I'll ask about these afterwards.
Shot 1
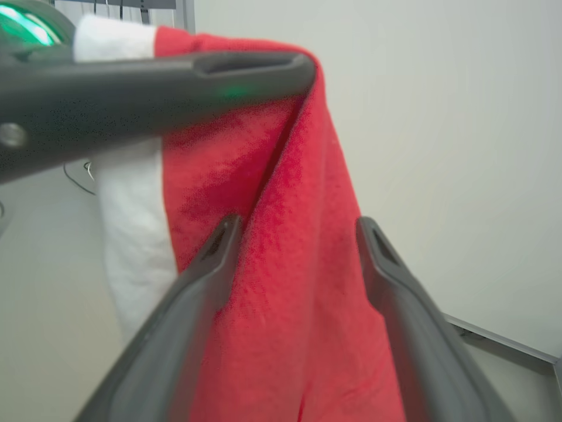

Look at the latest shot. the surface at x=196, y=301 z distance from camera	73 mm
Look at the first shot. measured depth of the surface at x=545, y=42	360 mm
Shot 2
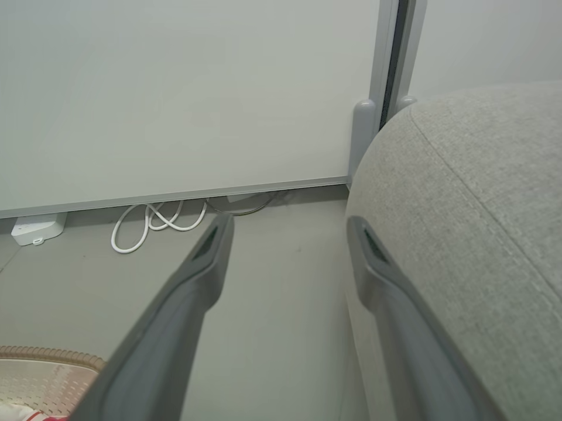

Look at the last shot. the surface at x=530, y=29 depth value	432 mm
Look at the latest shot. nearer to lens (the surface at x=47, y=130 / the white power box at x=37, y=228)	The surface at x=47, y=130
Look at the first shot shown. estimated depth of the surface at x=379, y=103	517 mm
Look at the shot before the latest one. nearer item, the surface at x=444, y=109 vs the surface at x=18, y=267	The surface at x=444, y=109
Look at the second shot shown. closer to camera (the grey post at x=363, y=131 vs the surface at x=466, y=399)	The surface at x=466, y=399
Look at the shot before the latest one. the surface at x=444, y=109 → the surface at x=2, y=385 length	947 mm
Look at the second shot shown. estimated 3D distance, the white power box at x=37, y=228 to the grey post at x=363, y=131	711 mm
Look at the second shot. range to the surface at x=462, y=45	449 mm
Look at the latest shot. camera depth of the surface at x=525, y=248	117 mm
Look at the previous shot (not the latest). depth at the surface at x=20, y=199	1105 mm
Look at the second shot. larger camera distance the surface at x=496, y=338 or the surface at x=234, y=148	The surface at x=234, y=148
